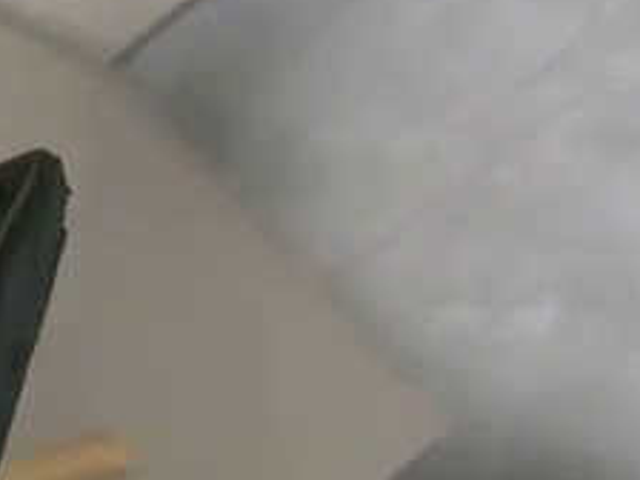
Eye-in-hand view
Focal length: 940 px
### Estimate the distance from the camera to point column 624, row 78.
(A) 76.1 cm
(B) 164.1 cm
A

### Point column 295, row 124 — depth?
(A) 260.0 cm
(B) 82.2 cm
(C) 46.2 cm
(D) 146.2 cm
B

### How far back from the lens is point column 275, row 18?
(A) 83.2 cm
(B) 169.1 cm
A

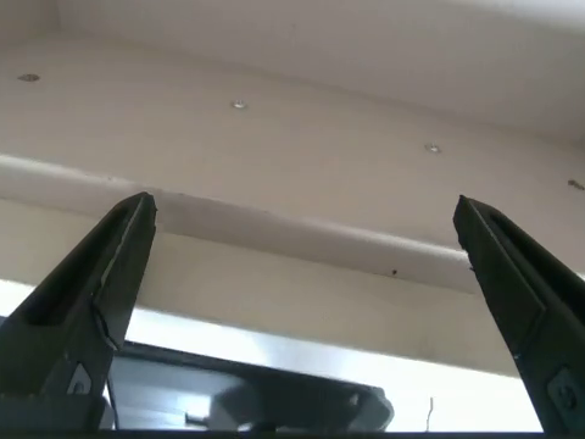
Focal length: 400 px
### Estimate the distance from the camera to point column 423, row 261.
(A) 8.7 cm
(B) 16.1 cm
B

### Point column 425, row 321 — depth?
(A) 8.9 cm
(B) 14.8 cm
(C) 3.2 cm
(D) 5.4 cm
B

### How far back from the lens is point column 9, row 216?
(A) 15.0 cm
(B) 73.0 cm
(C) 25.4 cm
(D) 43.0 cm
A

